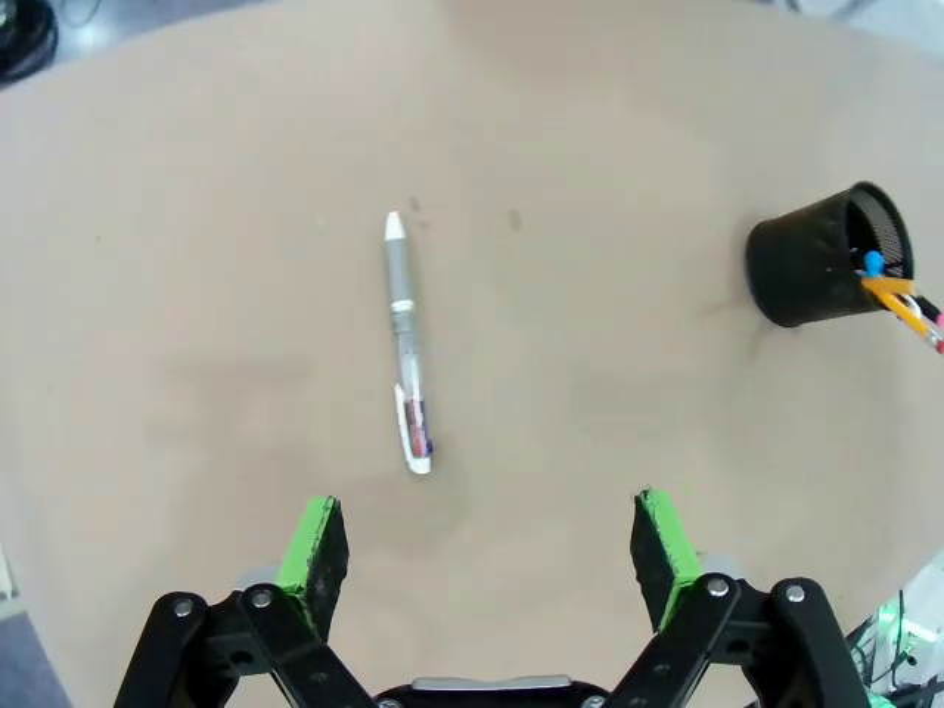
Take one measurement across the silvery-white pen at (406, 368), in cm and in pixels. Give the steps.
True size ≈ 14.0 cm
Edge pixels: (387, 216), (419, 472)
Apparent size = √((419 − 387)² + (472 − 216)²) = 258 px
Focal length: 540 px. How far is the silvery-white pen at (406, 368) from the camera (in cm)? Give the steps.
Distance = focal length × true size ÷ apparent size = 540 × 14.0 ÷ 258 = 29.3 cm
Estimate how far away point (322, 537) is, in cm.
11.9
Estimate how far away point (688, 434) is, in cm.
32.0
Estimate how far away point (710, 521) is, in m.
0.32
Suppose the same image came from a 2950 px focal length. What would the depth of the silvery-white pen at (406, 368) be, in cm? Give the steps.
Distance = focal length × true size ÷ apparent size = 2950 × 14.0 ÷ 258 = 160.1 cm
